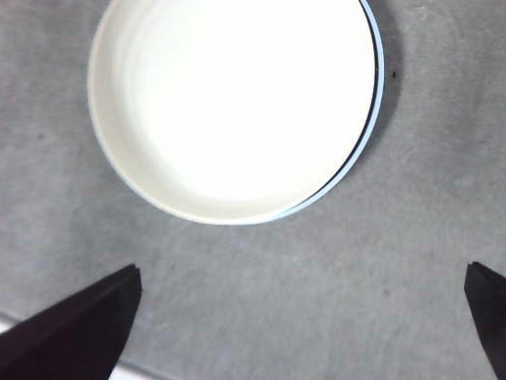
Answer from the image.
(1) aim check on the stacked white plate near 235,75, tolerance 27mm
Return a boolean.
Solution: False
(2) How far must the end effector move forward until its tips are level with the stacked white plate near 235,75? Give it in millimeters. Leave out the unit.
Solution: 232
